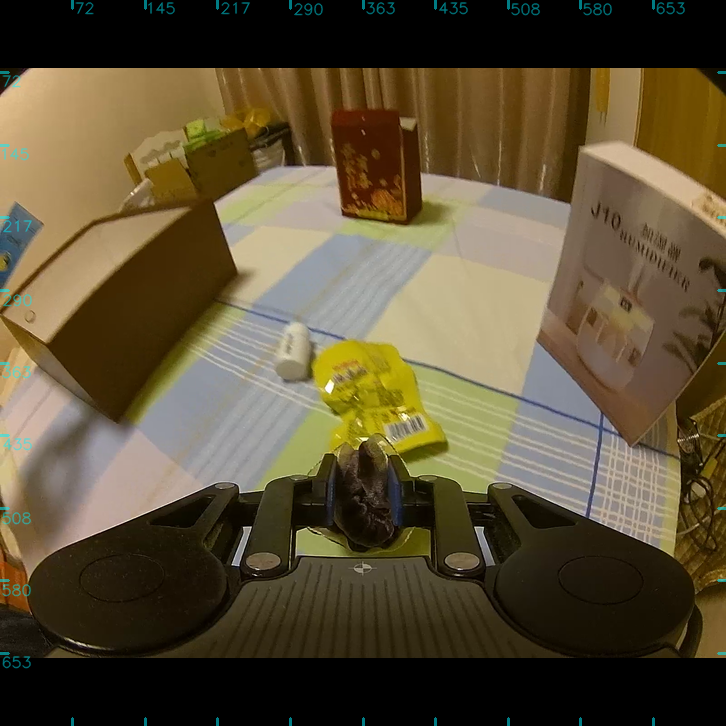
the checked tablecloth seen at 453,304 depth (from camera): 31.2 cm.
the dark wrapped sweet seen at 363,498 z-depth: 11.0 cm.
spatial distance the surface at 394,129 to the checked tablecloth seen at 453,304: 22.5 cm.
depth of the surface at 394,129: 31.0 cm.
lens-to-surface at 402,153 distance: 33.3 cm.
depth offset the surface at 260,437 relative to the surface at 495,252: -11.6 cm.
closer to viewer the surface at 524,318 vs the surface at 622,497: The surface at 622,497.
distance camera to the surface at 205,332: 33.2 cm.
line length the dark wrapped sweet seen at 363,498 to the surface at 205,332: 29.3 cm.
